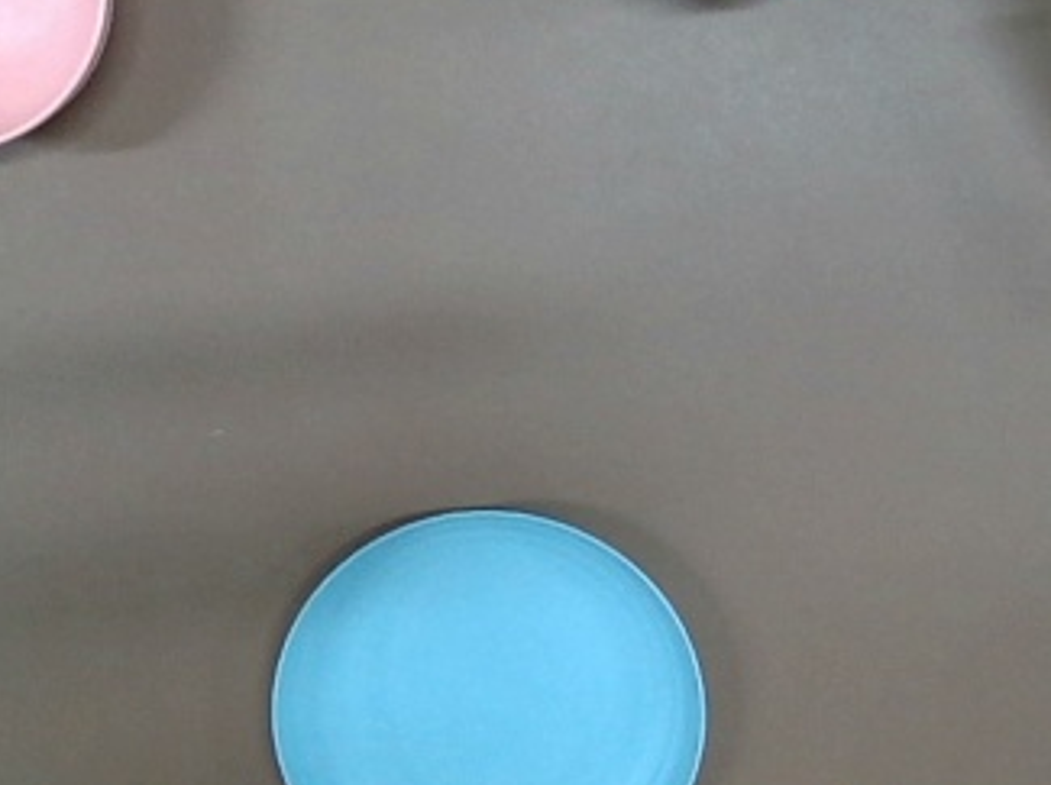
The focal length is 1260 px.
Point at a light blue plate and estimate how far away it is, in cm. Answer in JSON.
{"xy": [489, 709], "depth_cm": 59.9}
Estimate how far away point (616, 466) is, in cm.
58.6
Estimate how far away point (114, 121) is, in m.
0.56
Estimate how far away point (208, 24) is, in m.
0.56
